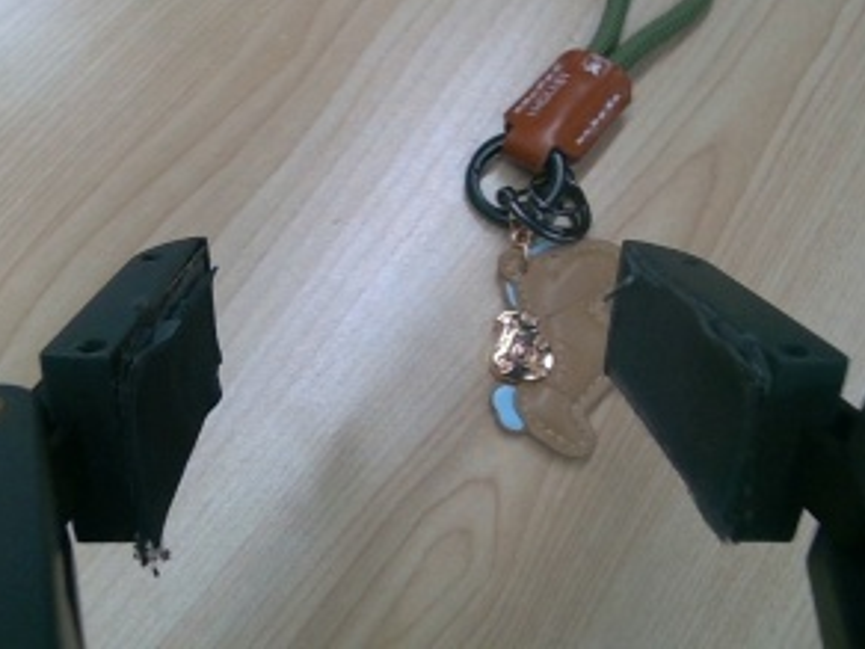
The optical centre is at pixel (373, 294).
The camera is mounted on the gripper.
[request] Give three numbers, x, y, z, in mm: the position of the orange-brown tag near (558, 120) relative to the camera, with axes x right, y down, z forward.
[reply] (51, -48, 178)
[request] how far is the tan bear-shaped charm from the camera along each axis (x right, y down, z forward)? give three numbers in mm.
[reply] (49, -3, 170)
